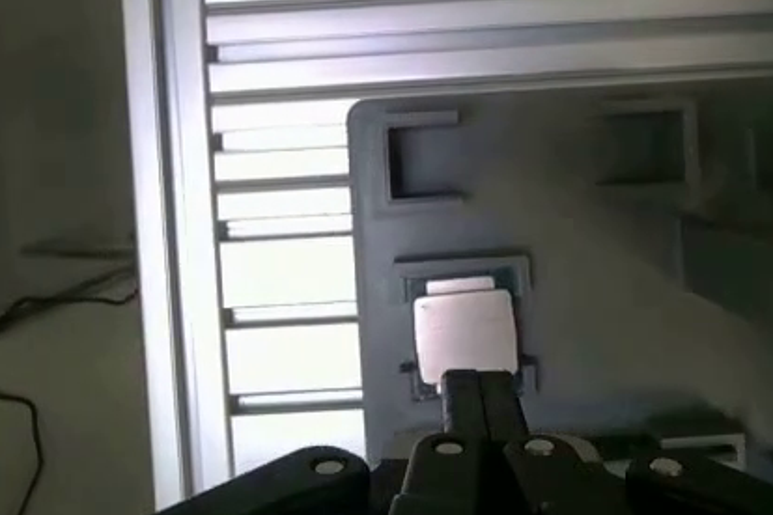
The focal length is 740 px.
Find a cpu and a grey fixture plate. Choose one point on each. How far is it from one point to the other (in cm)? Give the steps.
Cpu: pixel (462, 327), depth ~ 30.9 cm
Grey fixture plate: pixel (632, 254), depth ~ 32.3 cm
Difference in the image plane ~ 8.1 cm
Depth difference = 32.3 - 30.9 = 1.4 cm
Straight-line distance = sqrt(difference in the image plane**2 + depth difference**2) = sqrt(8.1**2 + 1.4**2) = 8.2 cm
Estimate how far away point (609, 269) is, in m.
0.324
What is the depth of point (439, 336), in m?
0.309
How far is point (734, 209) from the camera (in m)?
0.323
